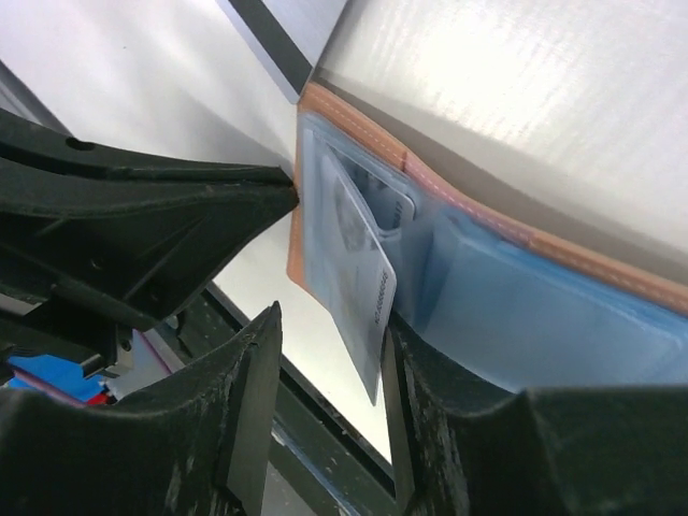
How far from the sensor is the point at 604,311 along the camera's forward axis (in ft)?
0.365

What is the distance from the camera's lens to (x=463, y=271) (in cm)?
12.8

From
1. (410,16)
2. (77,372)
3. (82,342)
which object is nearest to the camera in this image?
(410,16)

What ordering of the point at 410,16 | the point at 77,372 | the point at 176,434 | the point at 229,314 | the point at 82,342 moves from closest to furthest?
the point at 176,434 → the point at 410,16 → the point at 82,342 → the point at 229,314 → the point at 77,372

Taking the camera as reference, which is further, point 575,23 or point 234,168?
point 234,168

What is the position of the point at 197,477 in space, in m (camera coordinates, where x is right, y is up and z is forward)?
(-0.024, -0.035, 0.068)

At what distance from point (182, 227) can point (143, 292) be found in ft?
0.103

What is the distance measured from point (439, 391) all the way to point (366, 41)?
0.367ft

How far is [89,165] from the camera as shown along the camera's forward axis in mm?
145

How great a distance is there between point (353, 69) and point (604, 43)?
75mm

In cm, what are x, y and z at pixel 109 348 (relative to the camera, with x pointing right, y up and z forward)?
(-9.2, -3.4, 16.1)

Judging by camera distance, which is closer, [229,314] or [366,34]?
[366,34]

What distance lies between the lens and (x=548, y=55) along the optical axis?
0.342 feet

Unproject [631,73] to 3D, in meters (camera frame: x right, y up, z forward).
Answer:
(0.065, 0.043, 0.095)

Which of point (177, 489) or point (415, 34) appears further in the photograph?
point (415, 34)

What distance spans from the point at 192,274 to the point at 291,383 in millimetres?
137

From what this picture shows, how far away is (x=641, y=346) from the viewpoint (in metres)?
0.110

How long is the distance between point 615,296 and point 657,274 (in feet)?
0.044

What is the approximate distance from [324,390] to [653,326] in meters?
0.185

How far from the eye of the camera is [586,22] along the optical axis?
0.317 feet

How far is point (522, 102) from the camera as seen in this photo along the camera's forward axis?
11.3 centimetres

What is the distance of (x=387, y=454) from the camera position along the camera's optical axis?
0.240 metres

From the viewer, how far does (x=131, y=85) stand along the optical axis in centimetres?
24.5
